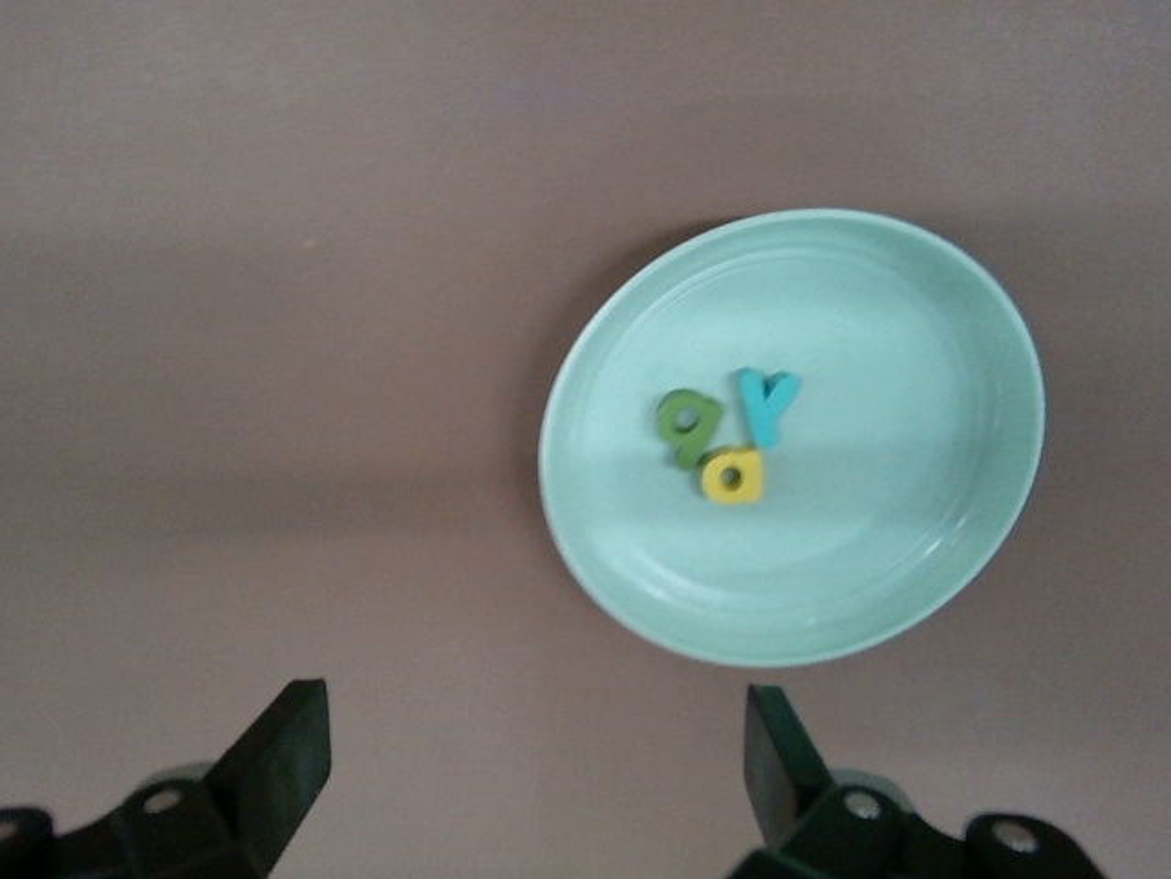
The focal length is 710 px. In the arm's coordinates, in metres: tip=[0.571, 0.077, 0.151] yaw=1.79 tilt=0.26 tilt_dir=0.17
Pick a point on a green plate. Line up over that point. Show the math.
Green plate: at (901, 466)
Spot straight below the gripper: (563, 467)
Gap right in the picture ≈ 0.147 m
Gap up in the picture ≈ -0.008 m
Picture right, in the arm's axes = (cos(yaw), sin(yaw)) = (cos(1.79), sin(1.79)) = (-0.217, 0.976)
Picture up, in the arm's axes = (-sin(yaw), cos(yaw)) = (-0.976, -0.217)
Move = gap right × picture right + gap up × picture up = 0.147 × (-0.217, 0.976) + (-0.008) × (-0.976, -0.217) = (-0.024, 0.145) m
New position = tip + move = (0.571, 0.077) + (-0.024, 0.145) = (0.547, 0.222) m
Distance to move = √((-0.024)² + 0.145²) = 0.147 m
Lined up before moving (within 0.02 m)? 0.147 ≥ 0.02, so no
